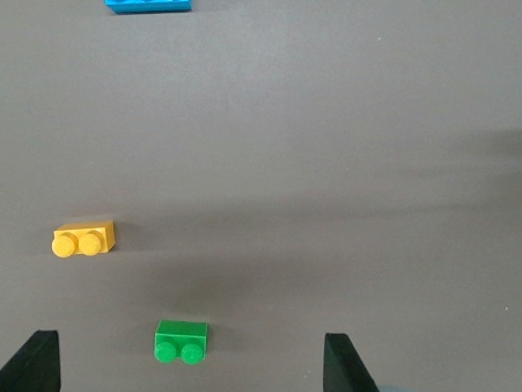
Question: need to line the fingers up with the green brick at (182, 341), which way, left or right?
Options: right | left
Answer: left

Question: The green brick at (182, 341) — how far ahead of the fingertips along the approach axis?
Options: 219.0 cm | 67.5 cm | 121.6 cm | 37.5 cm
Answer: 37.5 cm

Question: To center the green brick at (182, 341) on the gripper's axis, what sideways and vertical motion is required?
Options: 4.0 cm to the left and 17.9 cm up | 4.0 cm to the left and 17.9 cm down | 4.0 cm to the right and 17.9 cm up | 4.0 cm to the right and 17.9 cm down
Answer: 4.0 cm to the left and 17.9 cm down

